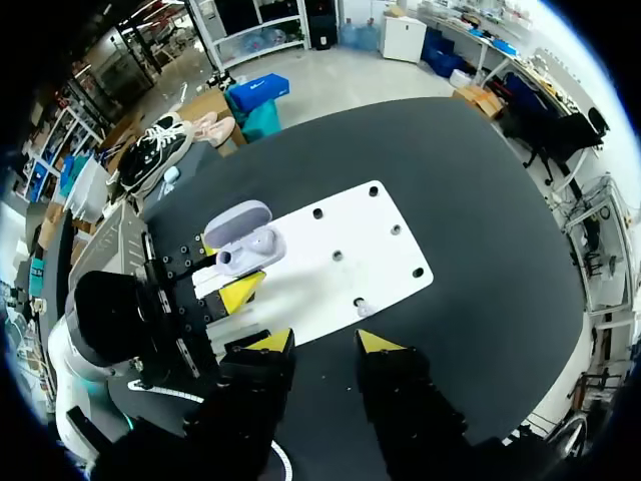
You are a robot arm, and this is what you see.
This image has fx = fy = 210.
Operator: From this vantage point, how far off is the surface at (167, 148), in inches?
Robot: 17.6 inches
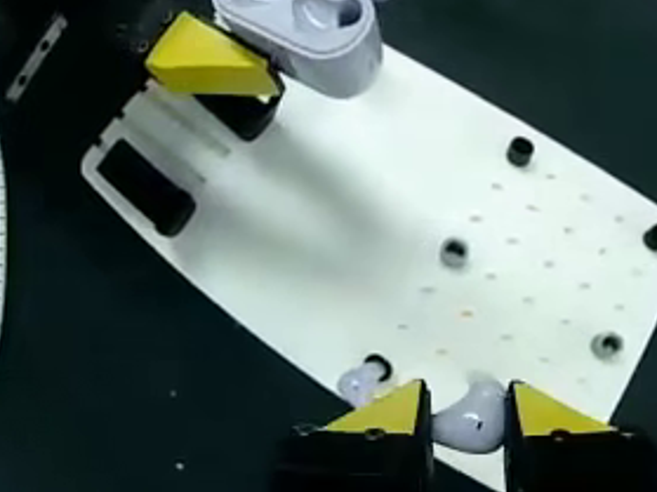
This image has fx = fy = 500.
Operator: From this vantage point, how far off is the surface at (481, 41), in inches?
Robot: 10.1 inches
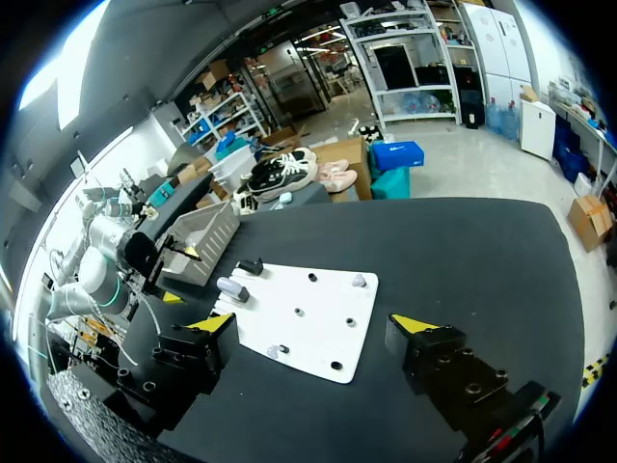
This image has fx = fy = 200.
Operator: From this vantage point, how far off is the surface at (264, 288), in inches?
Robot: 13.7 inches
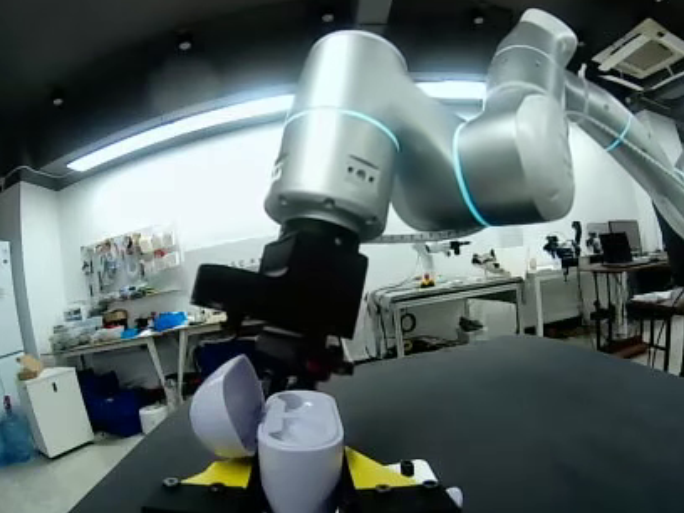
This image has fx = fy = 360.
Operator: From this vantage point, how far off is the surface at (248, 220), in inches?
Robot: 121.2 inches
